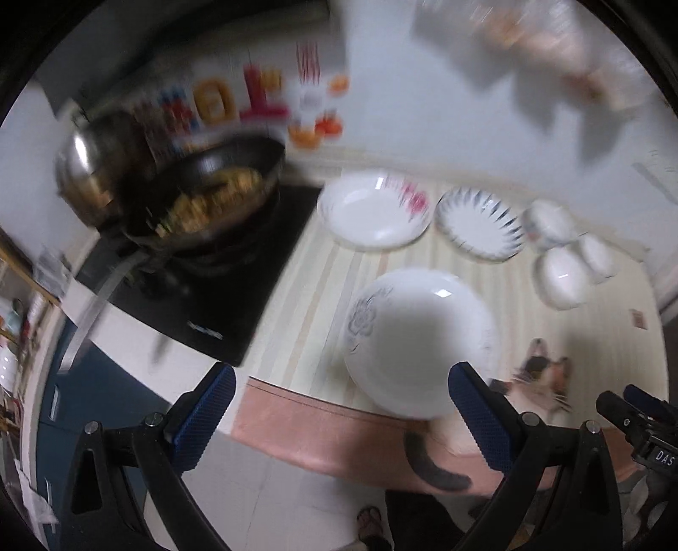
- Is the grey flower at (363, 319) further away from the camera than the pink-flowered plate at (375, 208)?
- no
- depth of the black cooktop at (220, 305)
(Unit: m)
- 0.397 m
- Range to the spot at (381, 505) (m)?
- 0.782 m
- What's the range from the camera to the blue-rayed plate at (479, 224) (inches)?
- 18.2 in
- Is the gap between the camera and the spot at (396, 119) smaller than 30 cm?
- no
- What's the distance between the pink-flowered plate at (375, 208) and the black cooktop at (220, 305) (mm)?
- 344 mm
